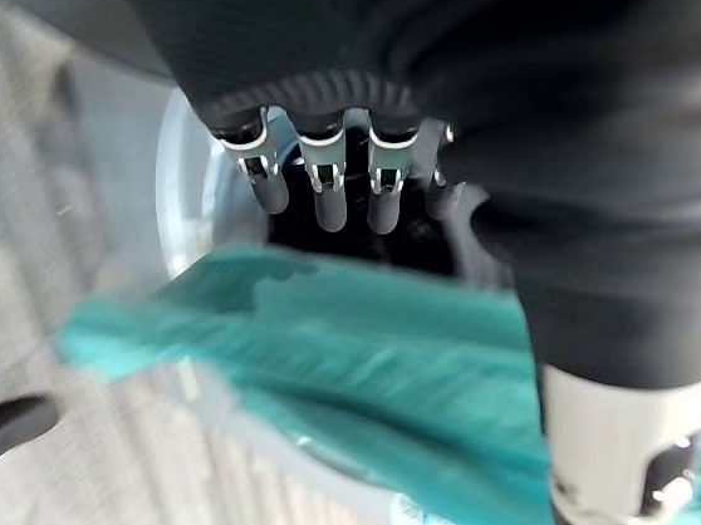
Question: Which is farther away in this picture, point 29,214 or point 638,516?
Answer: point 29,214

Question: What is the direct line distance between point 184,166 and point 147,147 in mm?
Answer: 65 millimeters

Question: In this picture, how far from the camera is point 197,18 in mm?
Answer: 71 millimeters

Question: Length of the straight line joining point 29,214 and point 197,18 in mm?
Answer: 557 millimeters

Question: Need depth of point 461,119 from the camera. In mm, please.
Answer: 64 millimeters

